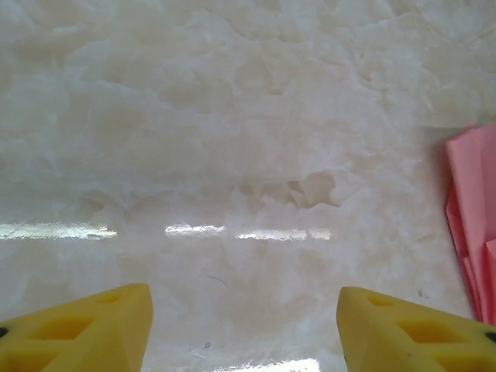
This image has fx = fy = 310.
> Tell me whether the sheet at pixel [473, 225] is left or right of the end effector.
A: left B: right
B
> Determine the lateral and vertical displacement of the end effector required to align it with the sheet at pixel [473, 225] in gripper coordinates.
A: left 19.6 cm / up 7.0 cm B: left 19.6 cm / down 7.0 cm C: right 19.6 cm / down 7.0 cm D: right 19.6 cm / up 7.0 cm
C
